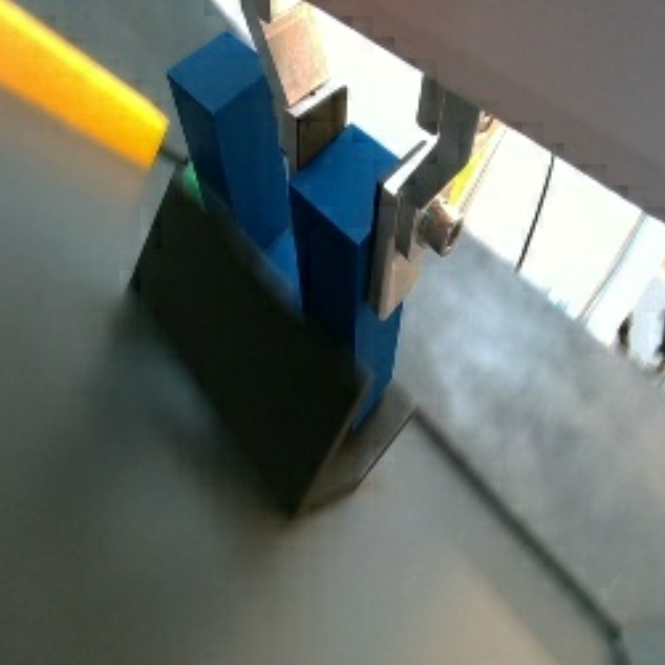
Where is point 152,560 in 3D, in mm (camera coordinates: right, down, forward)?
(-44, 42, 100)

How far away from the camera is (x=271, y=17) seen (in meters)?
0.113

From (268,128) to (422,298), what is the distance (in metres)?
0.282

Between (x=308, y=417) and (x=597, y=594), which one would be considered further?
(x=597, y=594)

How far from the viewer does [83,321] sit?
0.498ft

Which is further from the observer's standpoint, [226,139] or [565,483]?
[565,483]

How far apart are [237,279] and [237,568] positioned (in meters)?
0.083

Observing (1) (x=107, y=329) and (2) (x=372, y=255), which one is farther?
(1) (x=107, y=329)

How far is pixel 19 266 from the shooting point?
15.0 centimetres

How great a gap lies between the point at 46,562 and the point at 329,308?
0.096 m

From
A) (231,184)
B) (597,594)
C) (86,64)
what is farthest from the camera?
(86,64)

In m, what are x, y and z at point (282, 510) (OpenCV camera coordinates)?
(-0.018, 0.048, 0.149)

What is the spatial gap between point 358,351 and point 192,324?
2.89 inches

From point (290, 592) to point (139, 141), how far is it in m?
0.357

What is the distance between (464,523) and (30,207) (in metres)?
0.271

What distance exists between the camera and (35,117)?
0.284 m

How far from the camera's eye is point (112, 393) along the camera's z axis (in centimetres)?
13.4

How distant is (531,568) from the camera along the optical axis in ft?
0.924

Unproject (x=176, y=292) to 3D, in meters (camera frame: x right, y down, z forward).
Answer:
(-0.069, -0.013, 0.181)

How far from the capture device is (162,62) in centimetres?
48.4

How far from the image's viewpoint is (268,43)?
0.381 feet

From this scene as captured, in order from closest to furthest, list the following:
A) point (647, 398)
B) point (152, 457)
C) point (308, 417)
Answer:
1. point (152, 457)
2. point (308, 417)
3. point (647, 398)

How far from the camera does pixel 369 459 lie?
200 millimetres
